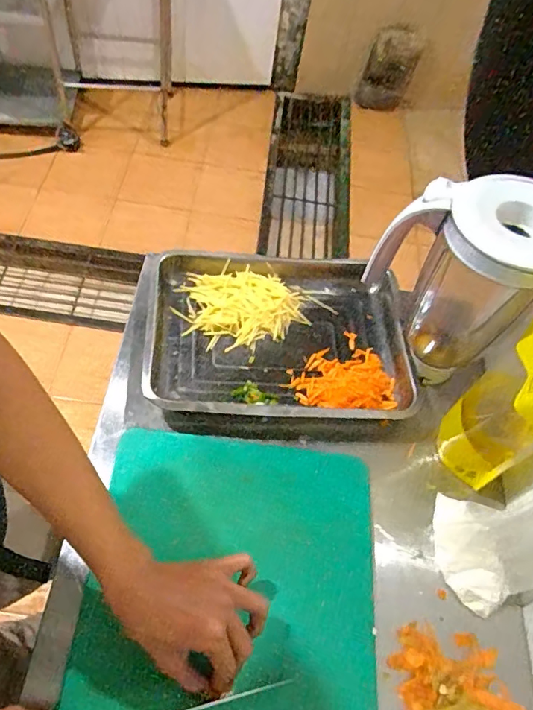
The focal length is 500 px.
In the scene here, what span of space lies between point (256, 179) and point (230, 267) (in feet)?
4.716

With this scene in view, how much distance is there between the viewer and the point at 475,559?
535mm

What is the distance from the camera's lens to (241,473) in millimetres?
573

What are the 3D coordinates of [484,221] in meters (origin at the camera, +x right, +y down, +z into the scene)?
(0.210, -0.127, 0.525)

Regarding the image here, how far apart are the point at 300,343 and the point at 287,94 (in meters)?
1.937

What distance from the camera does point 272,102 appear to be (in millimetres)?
2246

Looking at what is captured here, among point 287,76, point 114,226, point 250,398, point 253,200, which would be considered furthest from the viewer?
point 287,76

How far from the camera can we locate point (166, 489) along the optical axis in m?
0.546

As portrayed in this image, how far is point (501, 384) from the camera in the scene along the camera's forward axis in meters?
0.589

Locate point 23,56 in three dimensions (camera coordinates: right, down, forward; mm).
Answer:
(-929, -1116, 1904)

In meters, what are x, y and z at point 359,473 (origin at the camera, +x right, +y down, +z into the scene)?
(0.105, 0.141, 0.577)

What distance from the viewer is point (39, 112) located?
188.5cm

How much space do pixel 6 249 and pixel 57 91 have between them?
26.72 inches

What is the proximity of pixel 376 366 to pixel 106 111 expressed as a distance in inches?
70.84

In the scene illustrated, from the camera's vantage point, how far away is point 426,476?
83.2 centimetres

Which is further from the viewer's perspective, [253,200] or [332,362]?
[253,200]

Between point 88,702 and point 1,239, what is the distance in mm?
1607

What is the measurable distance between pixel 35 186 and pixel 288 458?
163.2cm

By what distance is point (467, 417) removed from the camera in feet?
1.998

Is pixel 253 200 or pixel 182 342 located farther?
pixel 253 200

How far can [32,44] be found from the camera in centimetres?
188.0

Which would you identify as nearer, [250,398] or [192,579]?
[192,579]

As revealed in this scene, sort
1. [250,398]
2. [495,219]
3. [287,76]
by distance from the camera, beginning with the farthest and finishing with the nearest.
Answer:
[287,76], [250,398], [495,219]
